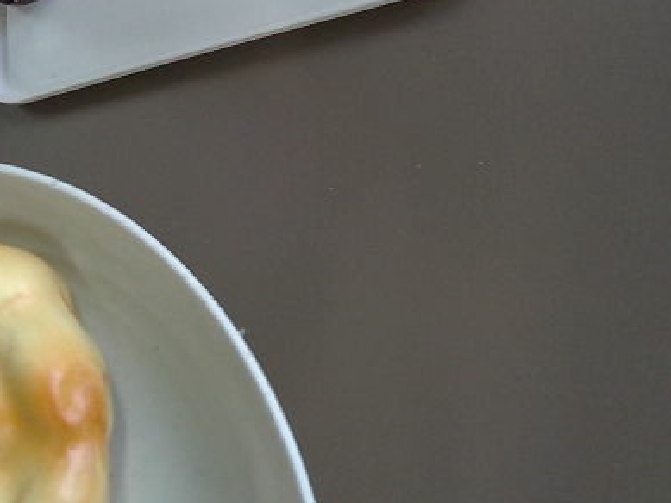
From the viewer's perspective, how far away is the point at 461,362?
1.126 feet

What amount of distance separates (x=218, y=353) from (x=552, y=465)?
0.194 meters

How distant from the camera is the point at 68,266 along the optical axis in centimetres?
19.4

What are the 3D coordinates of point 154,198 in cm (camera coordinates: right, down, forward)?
(-9.4, -2.7, 40.6)

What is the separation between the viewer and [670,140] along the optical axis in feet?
1.037

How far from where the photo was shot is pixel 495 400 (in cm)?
33.7

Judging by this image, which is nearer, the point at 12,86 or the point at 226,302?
the point at 226,302

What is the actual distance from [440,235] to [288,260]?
0.073 meters

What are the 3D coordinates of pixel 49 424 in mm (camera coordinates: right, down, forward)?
(-63, 38, 173)

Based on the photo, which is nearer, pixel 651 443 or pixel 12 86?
pixel 651 443

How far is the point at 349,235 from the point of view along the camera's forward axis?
0.364m

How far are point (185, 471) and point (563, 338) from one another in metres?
0.188

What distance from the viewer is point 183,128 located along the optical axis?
402mm

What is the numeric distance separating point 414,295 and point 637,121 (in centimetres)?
11.3

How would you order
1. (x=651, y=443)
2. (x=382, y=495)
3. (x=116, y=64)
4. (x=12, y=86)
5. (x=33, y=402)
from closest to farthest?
1. (x=33, y=402)
2. (x=651, y=443)
3. (x=382, y=495)
4. (x=116, y=64)
5. (x=12, y=86)

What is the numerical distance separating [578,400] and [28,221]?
22.5cm

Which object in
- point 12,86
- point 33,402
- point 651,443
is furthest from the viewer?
point 12,86

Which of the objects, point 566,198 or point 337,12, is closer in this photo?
point 566,198

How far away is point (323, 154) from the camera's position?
371 mm

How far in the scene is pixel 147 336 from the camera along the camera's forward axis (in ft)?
0.621

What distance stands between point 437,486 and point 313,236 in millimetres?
119

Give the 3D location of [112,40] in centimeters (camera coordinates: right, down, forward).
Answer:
(-12.1, -11.5, 42.0)

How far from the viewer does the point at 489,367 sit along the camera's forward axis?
13.34 inches
